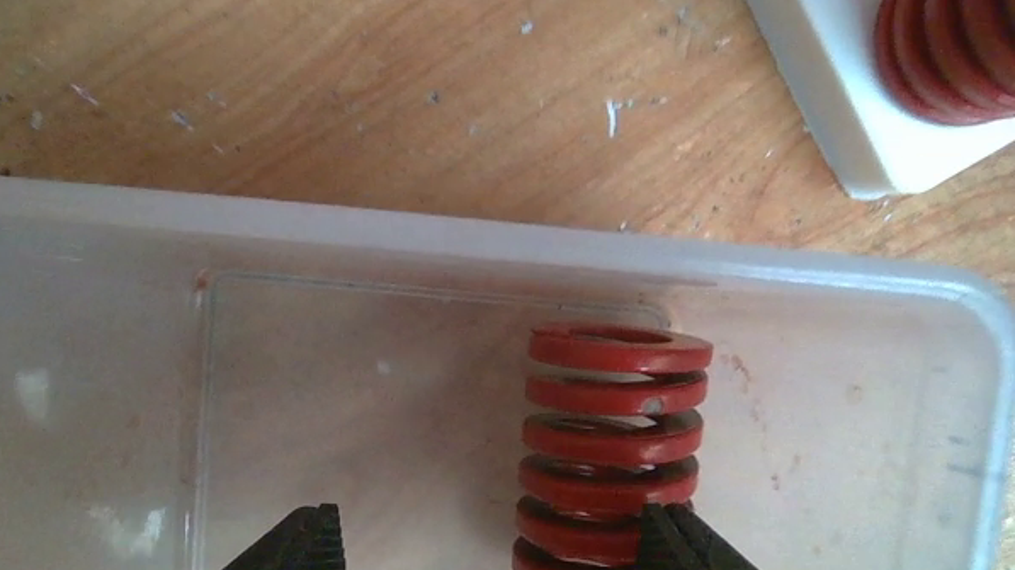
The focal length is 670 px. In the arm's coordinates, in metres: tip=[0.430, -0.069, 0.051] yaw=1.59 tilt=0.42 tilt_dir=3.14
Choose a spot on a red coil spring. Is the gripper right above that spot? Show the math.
Red coil spring: at (607, 506)
Going straight down, the gripper lands at: (487, 467)
Gap right in the picture ≈ 0.017 m
Gap up in the picture ≈ 0.004 m
Picture right, in the arm's axes = (cos(yaw), sin(yaw)) = (cos(1.59), sin(1.59)) = (-0.019, 1.000)
Picture up, in the arm's axes = (-sin(yaw), cos(yaw)) = (-1.000, -0.019)
Move = gap right × picture right + gap up × picture up = 0.017 × (-0.019, 1.000) + 0.004 × (-1.000, -0.019) = (-0.004, 0.017) m
Target = tip + move = (0.430, -0.069) + (-0.004, 0.017) = (0.426, -0.052) m
Length of the move = √((-0.004)² + 0.017²) = 0.017 m
Lined up (within 0.02 m)? 0.017 < 0.02, so yes
